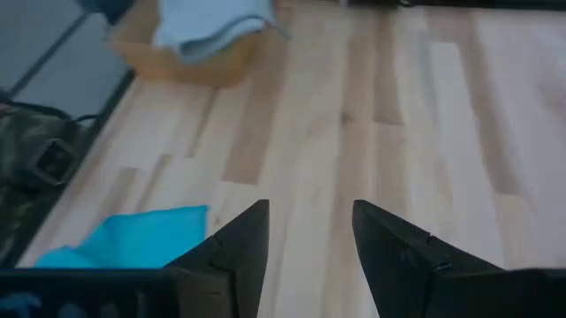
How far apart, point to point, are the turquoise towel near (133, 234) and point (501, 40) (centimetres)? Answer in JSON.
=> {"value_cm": 60.3}
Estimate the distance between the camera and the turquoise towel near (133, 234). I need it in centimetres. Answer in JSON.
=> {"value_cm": 30.7}
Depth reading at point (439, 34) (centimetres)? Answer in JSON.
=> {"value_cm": 47.3}
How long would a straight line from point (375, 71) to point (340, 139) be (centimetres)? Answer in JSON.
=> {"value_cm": 14.1}
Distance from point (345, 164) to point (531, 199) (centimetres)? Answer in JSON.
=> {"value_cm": 20.6}
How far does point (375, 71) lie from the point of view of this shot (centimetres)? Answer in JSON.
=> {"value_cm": 43.2}
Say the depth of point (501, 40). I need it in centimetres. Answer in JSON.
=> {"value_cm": 46.0}
